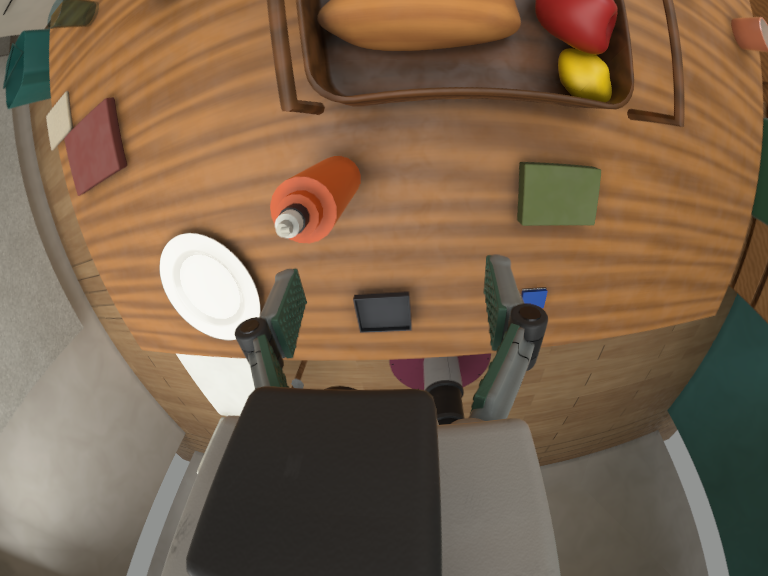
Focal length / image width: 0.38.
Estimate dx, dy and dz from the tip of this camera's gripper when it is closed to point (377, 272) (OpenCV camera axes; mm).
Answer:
(-15, -25, 334)

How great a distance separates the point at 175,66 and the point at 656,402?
3955mm

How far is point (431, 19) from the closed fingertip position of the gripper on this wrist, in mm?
309

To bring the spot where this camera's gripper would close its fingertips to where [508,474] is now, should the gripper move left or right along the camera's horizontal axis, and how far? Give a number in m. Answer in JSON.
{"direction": "right", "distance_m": 0.020}

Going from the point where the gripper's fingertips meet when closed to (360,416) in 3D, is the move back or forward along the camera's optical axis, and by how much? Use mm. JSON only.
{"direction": "back", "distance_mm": 120}

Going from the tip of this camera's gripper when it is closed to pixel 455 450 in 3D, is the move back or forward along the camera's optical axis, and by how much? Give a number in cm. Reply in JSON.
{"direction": "back", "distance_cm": 10.7}

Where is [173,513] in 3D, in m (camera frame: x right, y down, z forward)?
(-2.651, 2.840, 2.179)

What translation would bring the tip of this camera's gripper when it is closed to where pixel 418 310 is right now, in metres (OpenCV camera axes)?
(0.059, 0.043, 0.371)

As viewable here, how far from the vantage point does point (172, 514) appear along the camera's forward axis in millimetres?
2163

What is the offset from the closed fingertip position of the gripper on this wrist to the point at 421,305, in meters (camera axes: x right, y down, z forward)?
(0.064, 0.033, 0.364)

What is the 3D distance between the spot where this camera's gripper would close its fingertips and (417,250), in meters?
0.317

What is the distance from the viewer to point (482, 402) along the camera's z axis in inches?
3.04

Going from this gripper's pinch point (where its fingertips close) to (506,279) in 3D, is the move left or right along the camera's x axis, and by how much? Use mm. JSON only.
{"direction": "right", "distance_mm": 53}

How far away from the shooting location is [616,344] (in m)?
1.517

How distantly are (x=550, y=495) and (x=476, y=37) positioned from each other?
3.609 meters

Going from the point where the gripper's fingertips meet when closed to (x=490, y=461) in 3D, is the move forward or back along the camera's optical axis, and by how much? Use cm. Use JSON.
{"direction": "back", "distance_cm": 11.1}

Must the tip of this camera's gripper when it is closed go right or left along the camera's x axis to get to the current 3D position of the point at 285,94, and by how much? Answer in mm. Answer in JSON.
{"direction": "left", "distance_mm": 85}

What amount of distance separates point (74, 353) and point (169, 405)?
122.5cm

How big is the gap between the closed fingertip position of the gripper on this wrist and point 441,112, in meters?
0.316

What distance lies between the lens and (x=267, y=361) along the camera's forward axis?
0.099 meters
